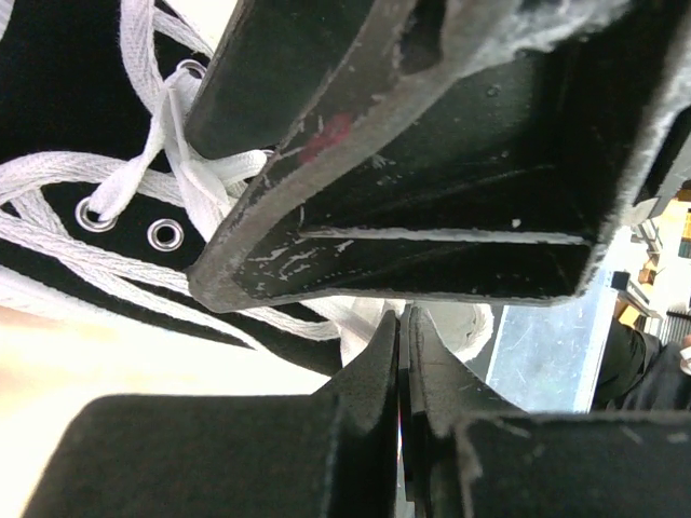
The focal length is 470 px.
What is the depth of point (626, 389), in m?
0.940
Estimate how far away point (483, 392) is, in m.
0.084
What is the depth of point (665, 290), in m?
0.955
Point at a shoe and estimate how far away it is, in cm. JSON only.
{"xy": [86, 204], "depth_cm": 11.1}
